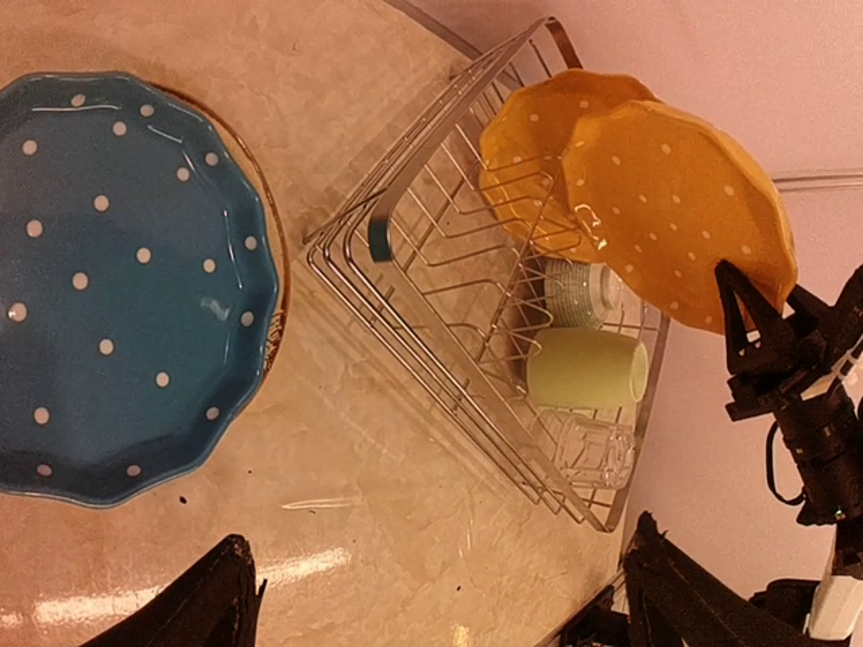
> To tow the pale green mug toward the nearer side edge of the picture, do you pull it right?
yes
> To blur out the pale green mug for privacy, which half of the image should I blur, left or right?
right
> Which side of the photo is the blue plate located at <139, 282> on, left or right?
left
